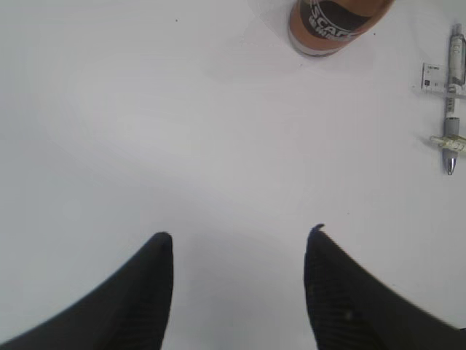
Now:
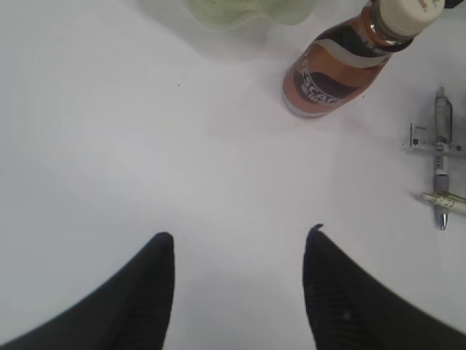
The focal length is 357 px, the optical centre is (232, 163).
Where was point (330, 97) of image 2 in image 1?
[340, 29]
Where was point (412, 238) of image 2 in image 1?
[417, 182]
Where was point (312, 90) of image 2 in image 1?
[320, 22]
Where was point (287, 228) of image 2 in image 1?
[290, 172]
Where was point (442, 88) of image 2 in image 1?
[458, 25]
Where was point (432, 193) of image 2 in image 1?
[441, 136]
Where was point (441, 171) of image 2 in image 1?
[452, 114]
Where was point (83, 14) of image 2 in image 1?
out of view
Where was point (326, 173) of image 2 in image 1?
[332, 115]
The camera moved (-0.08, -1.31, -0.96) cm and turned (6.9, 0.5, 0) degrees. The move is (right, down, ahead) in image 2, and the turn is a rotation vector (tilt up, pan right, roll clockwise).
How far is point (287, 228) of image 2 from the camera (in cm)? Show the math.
In image 1: (290, 172)
Lens distortion: small
With the camera's turn undone = (290, 172) rotated by (-6.9, -0.5, 0) degrees = (287, 215)
Shift in y = 215 − 228 = -13 px
Pixels from centre = 215 − 163 = 52 px
Depth = (focal length × move down − pixels from centre × move ahead) ÷ shift = (357 × (-1.31) − 52 × (-0.96)) ÷ (-13) = (-467.67 − (-49.92)) ÷ (-13) = -417.75 ÷ (-13) = 32.1 cm
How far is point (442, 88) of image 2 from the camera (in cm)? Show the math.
In image 1: (458, 25)
Lens distortion: small
With the camera's turn undone = (458, 25) rotated by (-6.9, -0.5, 0) degrees = (445, 73)
Shift in y = 73 − 88 = -15 px
Pixels from centre = 73 − 163 = -90 px
Depth = (focal length × move down − pixels from centre × move ahead) ÷ shift = (357 × (-1.31) − (-90) × (-0.96)) ÷ (-15) = (-467.67 − 86.4) ÷ (-15) = -554.07 ÷ (-15) = 36.9 cm
